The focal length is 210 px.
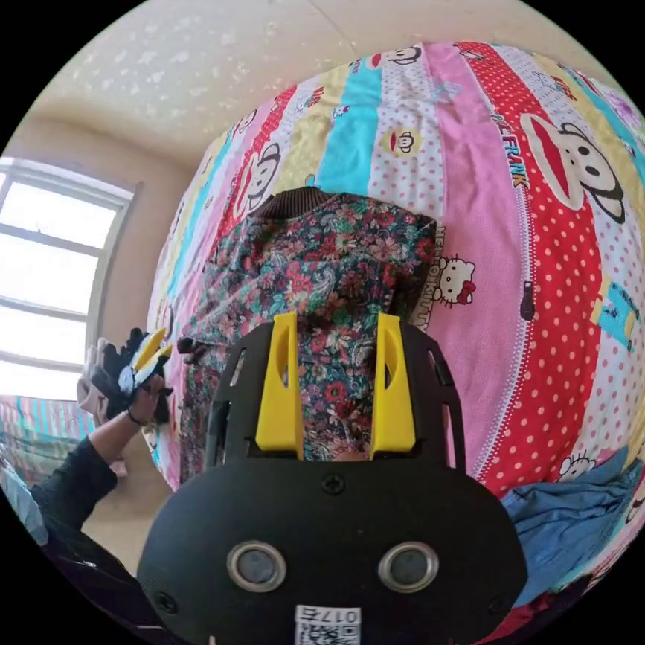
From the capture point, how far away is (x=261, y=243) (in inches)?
11.48

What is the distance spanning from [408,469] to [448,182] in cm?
27.1

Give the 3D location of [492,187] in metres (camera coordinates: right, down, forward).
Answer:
(0.185, -0.150, 0.152)

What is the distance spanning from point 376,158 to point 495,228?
0.181 m

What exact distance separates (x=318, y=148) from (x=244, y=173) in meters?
0.238

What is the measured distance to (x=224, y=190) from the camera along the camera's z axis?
1.539 feet

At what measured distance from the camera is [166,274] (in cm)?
62.4

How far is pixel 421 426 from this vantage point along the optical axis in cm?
6.1

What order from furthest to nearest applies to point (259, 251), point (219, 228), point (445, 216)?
point (219, 228)
point (259, 251)
point (445, 216)

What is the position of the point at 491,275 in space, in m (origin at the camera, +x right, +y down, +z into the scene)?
(0.157, -0.045, 0.153)

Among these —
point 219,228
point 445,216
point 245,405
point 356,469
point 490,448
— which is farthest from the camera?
point 219,228

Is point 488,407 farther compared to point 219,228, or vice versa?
point 219,228

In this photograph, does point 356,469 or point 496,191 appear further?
point 496,191

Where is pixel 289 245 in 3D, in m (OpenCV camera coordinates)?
(-0.045, -0.104, 0.271)

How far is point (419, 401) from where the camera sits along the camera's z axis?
6.8 cm

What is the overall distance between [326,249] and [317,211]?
2.21 inches

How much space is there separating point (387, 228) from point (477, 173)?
0.137 meters

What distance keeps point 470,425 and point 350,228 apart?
239 mm

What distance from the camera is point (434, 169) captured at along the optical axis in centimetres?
18.9

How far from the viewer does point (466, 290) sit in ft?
0.544

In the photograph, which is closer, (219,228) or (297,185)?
(297,185)

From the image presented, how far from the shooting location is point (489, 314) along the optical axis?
0.151 meters

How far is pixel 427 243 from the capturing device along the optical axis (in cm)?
17.1
